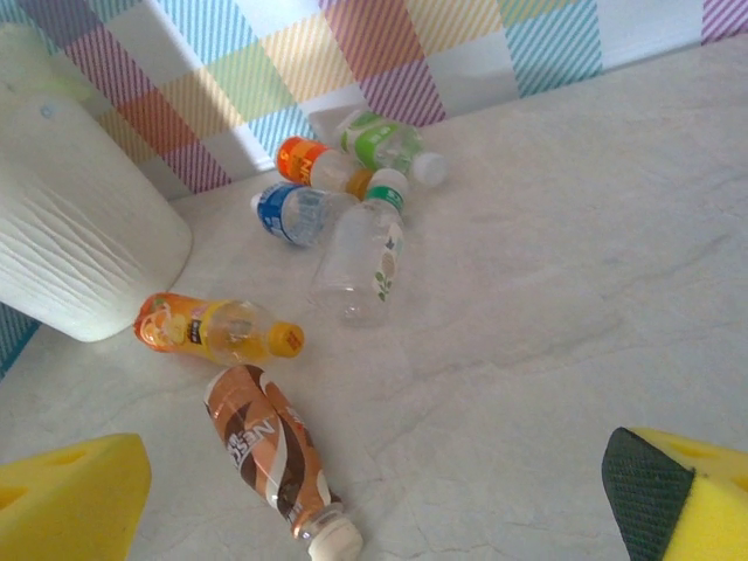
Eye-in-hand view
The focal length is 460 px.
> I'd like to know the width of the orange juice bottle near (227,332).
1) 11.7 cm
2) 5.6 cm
2)
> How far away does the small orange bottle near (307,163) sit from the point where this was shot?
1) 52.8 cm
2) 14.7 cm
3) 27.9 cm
1)
